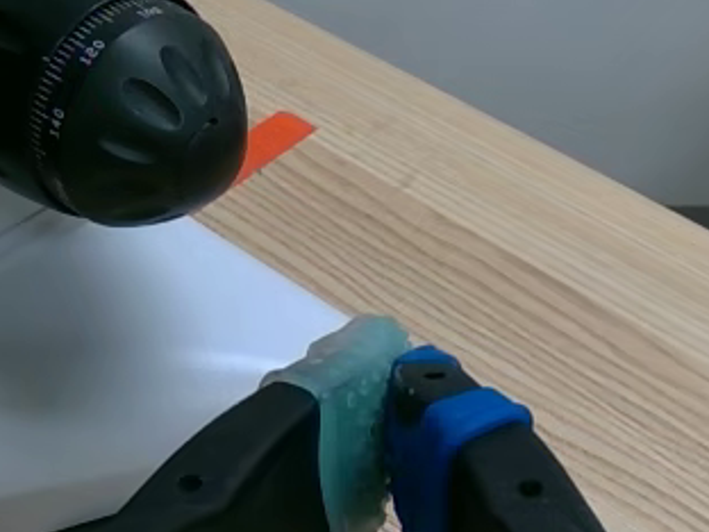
### Work out how much farther the surface at column 576, row 76 lies from the camera than the surface at column 39, row 85 does.
1.14 m

### Could you estimate how far the surface at column 441, row 5 is from the camera?
1.28 m

### distance from camera to the surface at column 326, row 267?
0.35 m

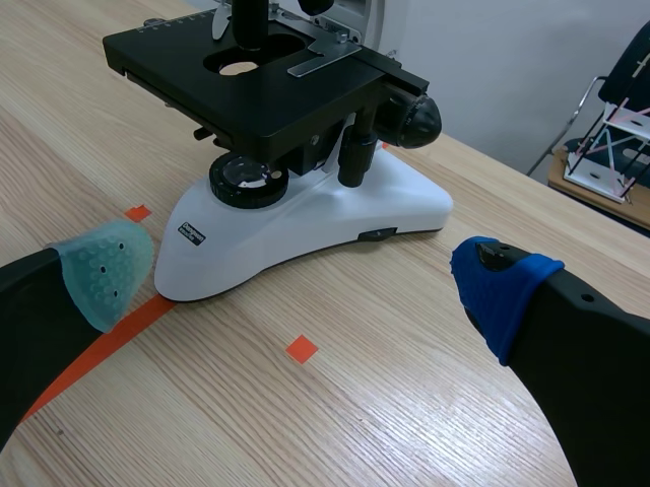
### Work out how much farther the surface at column 520, row 49 lies from the camera than the surface at column 526, row 277 does.
1.11 m

### Could you estimate how far the surface at column 424, row 392 is from the camera?
0.32 m

### distance from camera to the surface at column 281, row 428?
0.28 m

